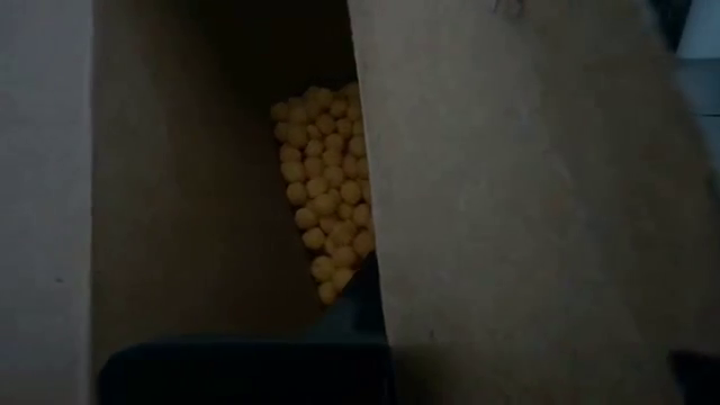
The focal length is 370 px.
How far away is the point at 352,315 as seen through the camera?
0.066 metres
